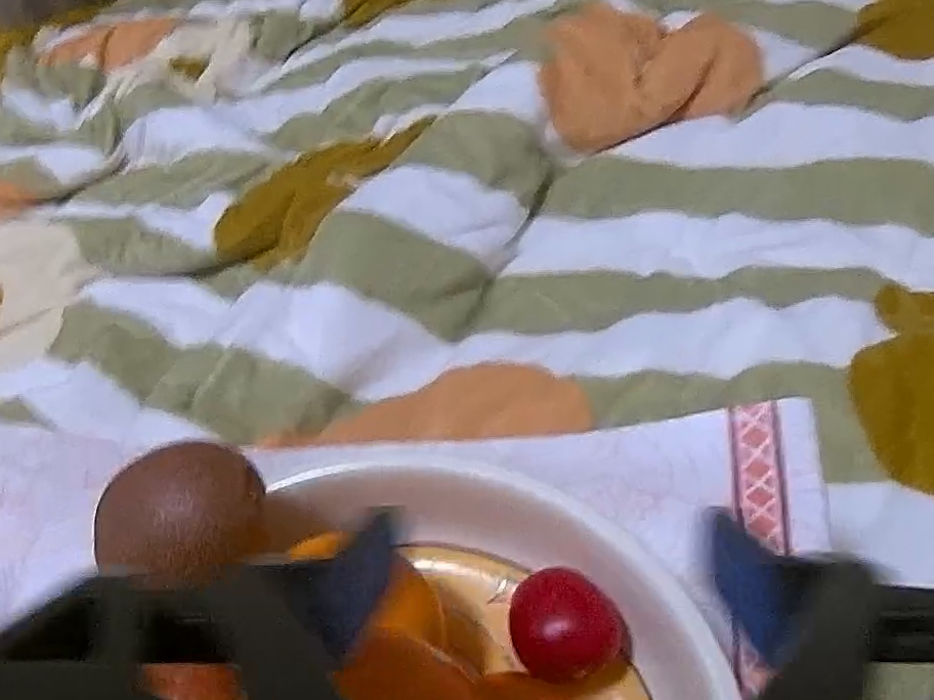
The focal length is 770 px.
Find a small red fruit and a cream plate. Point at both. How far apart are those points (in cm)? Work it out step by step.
Small red fruit: pixel (565, 624), depth ≈ 19.4 cm
Cream plate: pixel (608, 551), depth ≈ 20.6 cm
Difference in the image plane ≈ 2.1 cm
Depth difference = 20.6 - 19.4 = 1.2 cm
Straight-line distance = √(difference in the image plane² + depth difference²) = √(2.1² + 1.2²) = 2.4 cm
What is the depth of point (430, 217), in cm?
58.4
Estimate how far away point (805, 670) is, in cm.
6.8
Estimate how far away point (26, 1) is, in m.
1.142
